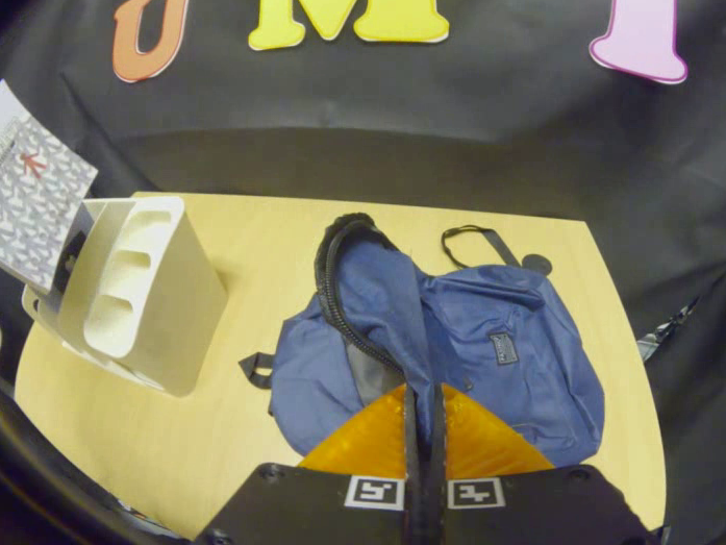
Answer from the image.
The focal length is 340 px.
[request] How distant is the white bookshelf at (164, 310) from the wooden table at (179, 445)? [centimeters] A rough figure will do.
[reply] 20
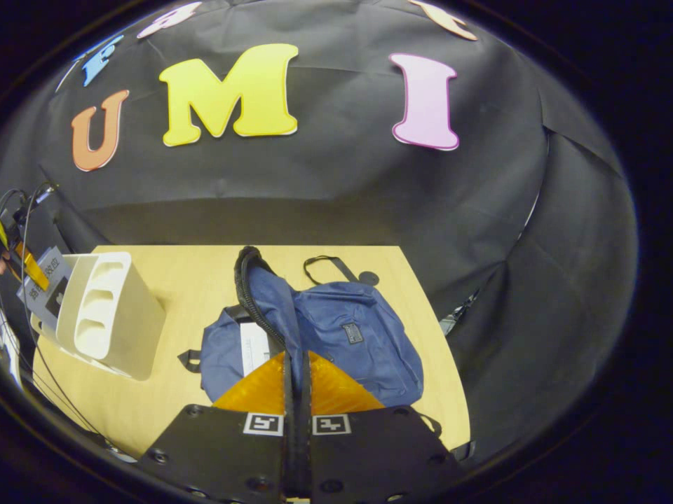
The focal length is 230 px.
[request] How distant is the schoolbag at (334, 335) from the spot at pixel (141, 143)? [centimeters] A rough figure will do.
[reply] 76
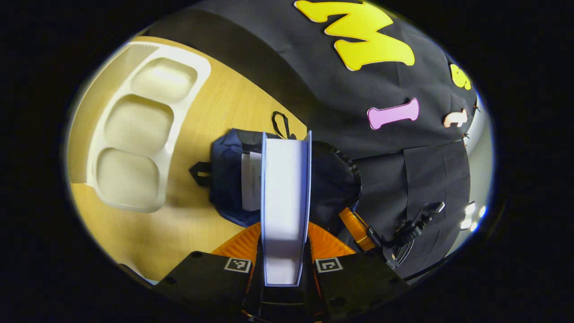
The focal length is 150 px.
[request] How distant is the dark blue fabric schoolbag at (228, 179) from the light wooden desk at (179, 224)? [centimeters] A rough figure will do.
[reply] 18
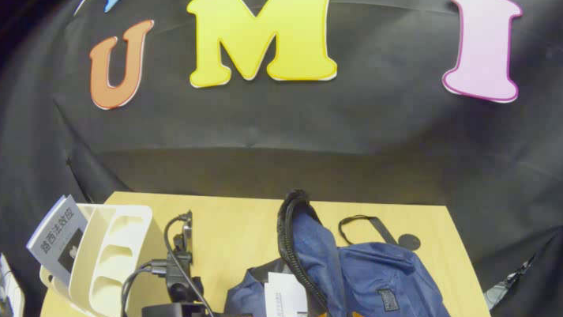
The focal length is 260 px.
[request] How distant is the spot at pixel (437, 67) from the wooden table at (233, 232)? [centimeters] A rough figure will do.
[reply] 64
